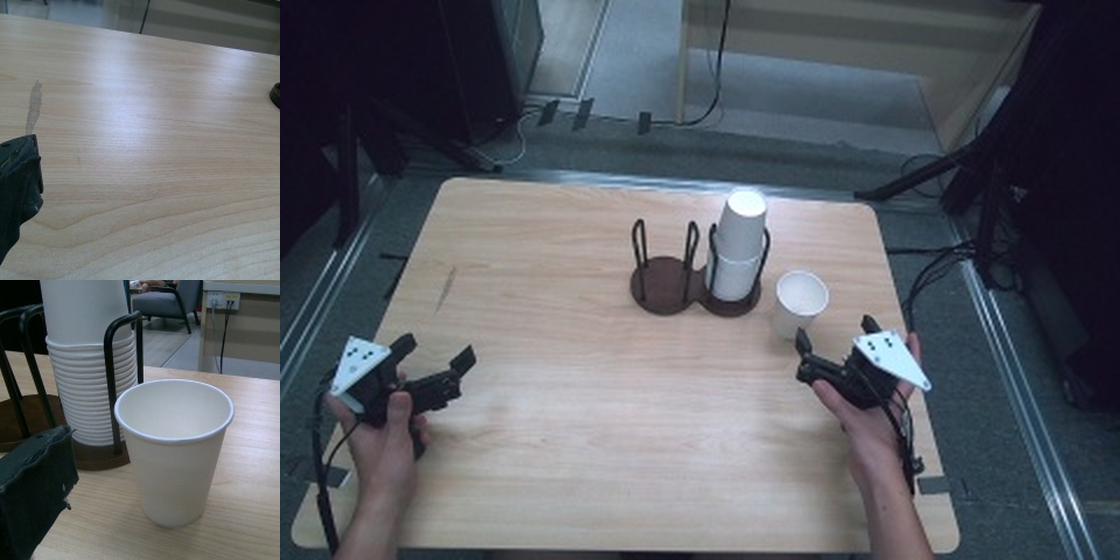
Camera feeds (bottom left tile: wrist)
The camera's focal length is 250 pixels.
<question>length the cup seen at column 175, row 449 please</question>
<answer>0.101 m</answer>
<question>Wider than 0.1 m? I mean the cup seen at column 175, row 449.</question>
<answer>No</answer>
<question>Quick one: depth of the cup seen at column 175, row 449?</question>
<answer>0.135 m</answer>
